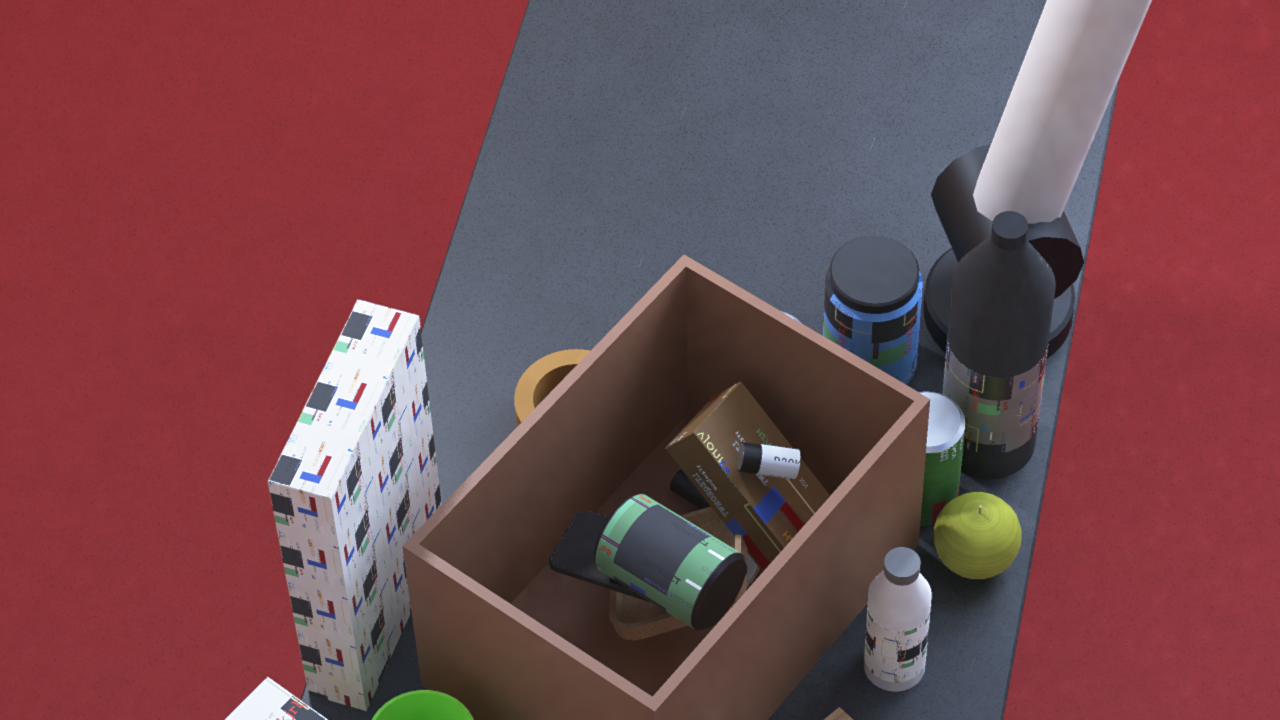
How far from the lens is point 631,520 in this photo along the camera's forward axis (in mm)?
2778

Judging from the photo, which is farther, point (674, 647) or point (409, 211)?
point (409, 211)

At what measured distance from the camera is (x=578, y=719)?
2740 millimetres

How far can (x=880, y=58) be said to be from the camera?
333.4cm

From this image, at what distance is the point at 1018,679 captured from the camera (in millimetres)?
3948

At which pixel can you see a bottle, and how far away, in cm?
(999, 347), 286.9 cm

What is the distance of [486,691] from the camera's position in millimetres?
2825

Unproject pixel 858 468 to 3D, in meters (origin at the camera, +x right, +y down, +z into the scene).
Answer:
(0.181, 0.090, 2.770)

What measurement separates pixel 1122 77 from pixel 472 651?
78.55 inches

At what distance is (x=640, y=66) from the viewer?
3335 mm

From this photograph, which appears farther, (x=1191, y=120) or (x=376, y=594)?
(x=1191, y=120)

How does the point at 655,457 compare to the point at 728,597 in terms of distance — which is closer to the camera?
the point at 728,597

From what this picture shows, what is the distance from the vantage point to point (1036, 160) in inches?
114.65

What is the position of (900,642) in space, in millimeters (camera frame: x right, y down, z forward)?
(220, 239, 2832)

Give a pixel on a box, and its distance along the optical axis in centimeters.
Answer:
[356, 501], 270.4 centimeters

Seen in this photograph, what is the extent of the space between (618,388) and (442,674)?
291 mm

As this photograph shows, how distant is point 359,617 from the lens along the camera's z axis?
9.182 ft

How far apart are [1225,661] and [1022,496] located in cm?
103.1

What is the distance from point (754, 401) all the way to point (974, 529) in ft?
0.726
